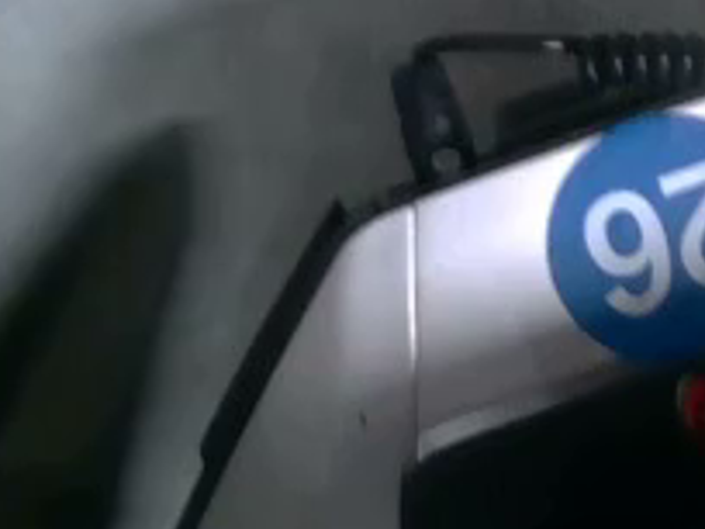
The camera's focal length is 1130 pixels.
1. Depth estimate for pixel 378,319, please.
Approximately 42.8 centimeters
2. please estimate depth for pixel 368,451
Approximately 44.5 centimeters
3. Say the depth of pixel 416,430.
Approximately 44.3 centimeters
4. What's the depth of pixel 596,98 in this frame?
Approximately 43.4 centimeters
5. Work out whether pixel 53,12 or pixel 668,330 is the more distant one.
Pixel 53,12
6. How far is it from pixel 368,451 over to pixel 668,330?
Approximately 12.7 centimeters
7. Report the depth value at pixel 606,126.
Approximately 41.5 centimeters
8. Between pixel 596,98 and pixel 416,430, how far is it?
Approximately 14.8 centimeters
